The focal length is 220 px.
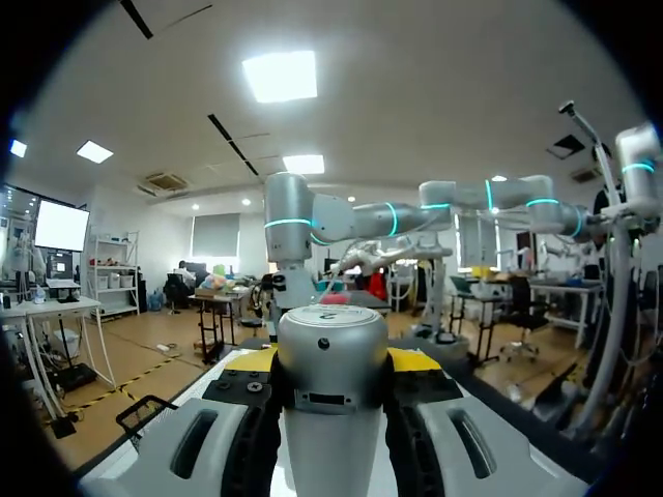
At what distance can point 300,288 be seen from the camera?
1.431ft

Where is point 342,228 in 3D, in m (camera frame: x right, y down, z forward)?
(0.013, -0.066, 0.517)

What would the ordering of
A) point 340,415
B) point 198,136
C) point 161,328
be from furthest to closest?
1. point 161,328
2. point 198,136
3. point 340,415

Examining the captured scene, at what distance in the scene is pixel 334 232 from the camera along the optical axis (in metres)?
0.508

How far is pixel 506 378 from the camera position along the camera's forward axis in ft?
4.318

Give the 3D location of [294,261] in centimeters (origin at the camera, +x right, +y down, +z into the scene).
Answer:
(-8.5, 1.0, 43.9)

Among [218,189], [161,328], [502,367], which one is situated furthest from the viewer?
[218,189]

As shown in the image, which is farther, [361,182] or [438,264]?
[361,182]

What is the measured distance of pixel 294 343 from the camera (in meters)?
0.079

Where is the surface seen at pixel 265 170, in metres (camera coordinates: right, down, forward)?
(-1.195, -1.449, 3.360)

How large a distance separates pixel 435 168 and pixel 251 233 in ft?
13.307

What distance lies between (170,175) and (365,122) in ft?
10.951

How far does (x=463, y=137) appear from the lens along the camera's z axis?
2184 mm

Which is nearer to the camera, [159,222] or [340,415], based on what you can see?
[340,415]

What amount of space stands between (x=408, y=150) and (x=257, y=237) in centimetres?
364.4

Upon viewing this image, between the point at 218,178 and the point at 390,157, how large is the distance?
3.018 metres

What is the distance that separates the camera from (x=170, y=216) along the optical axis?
427.2cm

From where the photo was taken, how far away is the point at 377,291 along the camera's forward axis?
4.126 metres

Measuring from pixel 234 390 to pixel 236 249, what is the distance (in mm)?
5151

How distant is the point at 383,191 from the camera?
412.6 cm

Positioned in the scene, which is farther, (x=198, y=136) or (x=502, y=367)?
(x=198, y=136)

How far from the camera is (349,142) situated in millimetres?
2629

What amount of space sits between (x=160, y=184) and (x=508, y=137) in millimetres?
5817
